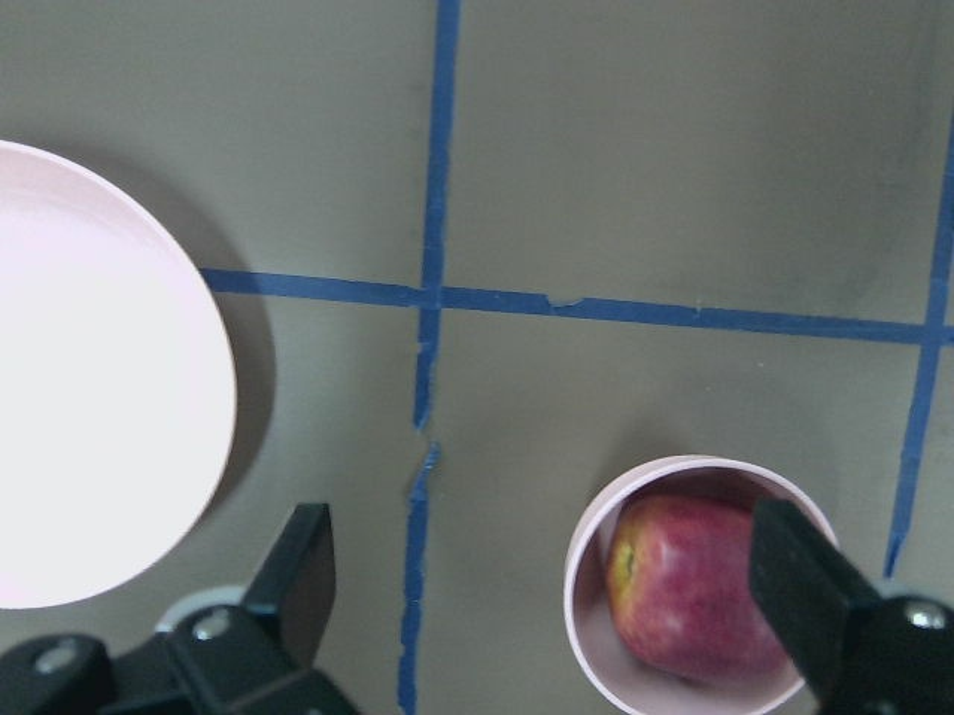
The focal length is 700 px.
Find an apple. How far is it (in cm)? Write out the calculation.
Location: (687, 617)
Opposite edges: (663, 495), (711, 683)
Span in pixels = sqrt((711 - 663)^2 + (683 - 495)^2) = 194 px
Real span ≈ 8.0 cm
Distance = focal length * real span / span in pixels = 700 * 8.0 / 194 = 28.9 cm
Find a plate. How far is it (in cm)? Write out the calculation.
Location: (117, 368)
Opposite edges: (117, 189), (117, 584)
Span in pixels = 584 - 189 = 395 px
Real span ≈ 17.0 cm
Distance = focal length * real span / span in pixels = 700 * 17.0 / 395 = 30.1 cm
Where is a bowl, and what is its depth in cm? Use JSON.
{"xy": [631, 684], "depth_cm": 30.1}
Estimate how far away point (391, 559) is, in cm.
33.8
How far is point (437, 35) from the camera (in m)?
0.31
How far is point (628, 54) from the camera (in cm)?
31.2
